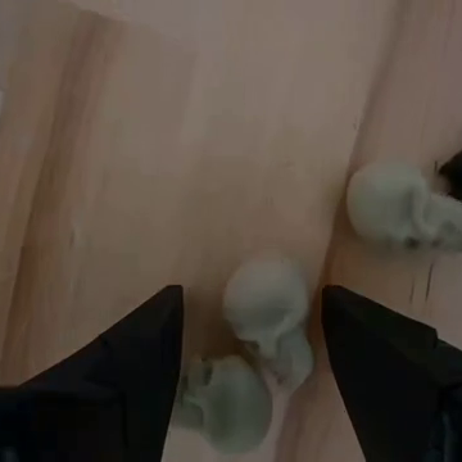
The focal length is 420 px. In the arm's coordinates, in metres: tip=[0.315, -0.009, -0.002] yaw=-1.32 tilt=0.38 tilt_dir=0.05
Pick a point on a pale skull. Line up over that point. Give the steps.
Pale skull: pixel (268, 306)
Spot straight below the gripper: (263, 306)
Offset right in the image: about 0.000 m
Offset up in the image: about 0.002 m
Image right, in the arm's axes = (cos(yaw), sin(yaw)) = (cos(-1.32), sin(-1.32)) = (0.248, -0.969)
Image up, in the arm's axes = (-sin(yaw), cos(yaw)) = (0.969, 0.248)
Move = offset right * image right + offset up * image up = 0.000 * (0.248, -0.969) + 0.002 * (0.969, 0.248) = (0.002, 0.000) m
New position = tip + move = (0.315, -0.009) + (0.002, 0.000) = (0.317, -0.009) m
Length of the move = sqrt(0.002^2 + 0.000^2) = 0.002 m
Lined up before moving (within 0.02 m)? 0.002 < 0.02, so yes
